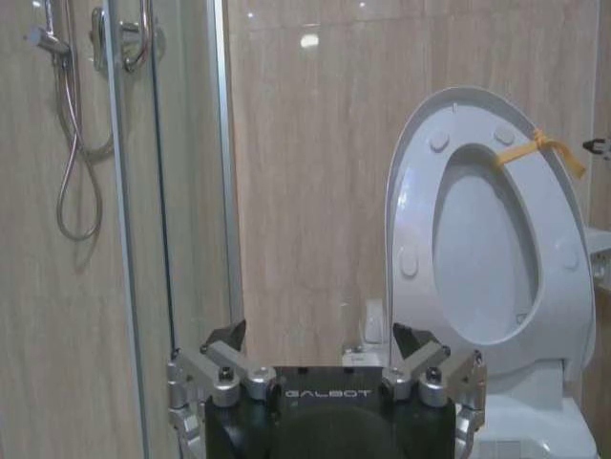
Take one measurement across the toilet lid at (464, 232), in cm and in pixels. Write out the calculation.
Real span ~ 36.7 cm
Endpoints: (387, 232), (582, 232)
Apparent span = 582 - 387 = 195 px
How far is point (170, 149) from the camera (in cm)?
62.7
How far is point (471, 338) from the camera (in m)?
0.636
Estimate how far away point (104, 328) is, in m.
0.999
